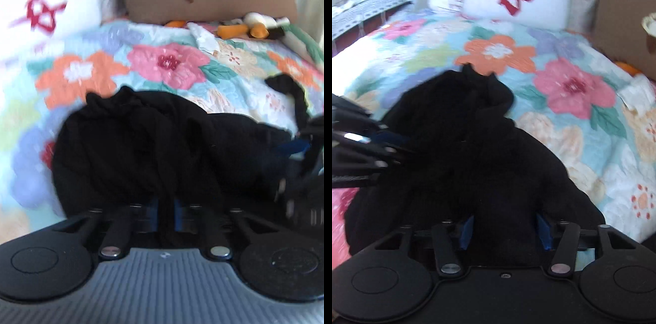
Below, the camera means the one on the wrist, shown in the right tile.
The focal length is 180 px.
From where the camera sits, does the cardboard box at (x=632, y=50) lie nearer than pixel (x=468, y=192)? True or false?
False.

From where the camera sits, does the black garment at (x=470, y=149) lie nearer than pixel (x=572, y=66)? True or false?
True.

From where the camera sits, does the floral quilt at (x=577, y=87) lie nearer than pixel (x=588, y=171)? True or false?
False.

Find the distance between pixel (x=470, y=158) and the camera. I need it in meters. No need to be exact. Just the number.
0.18

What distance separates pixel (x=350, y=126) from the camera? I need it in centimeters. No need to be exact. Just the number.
13

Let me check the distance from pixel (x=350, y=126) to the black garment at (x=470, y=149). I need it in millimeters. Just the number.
119

